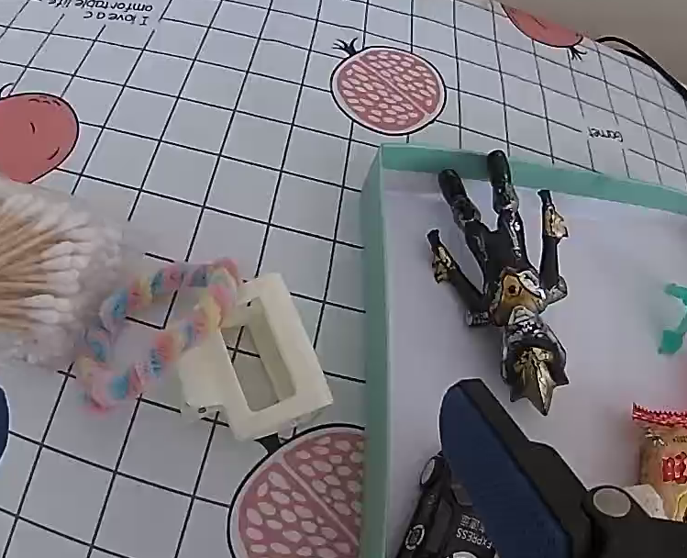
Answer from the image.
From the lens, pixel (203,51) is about 11 in away.
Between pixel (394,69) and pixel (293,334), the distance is 7 in.
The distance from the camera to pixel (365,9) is 13 in.
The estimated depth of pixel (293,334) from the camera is 7 in.
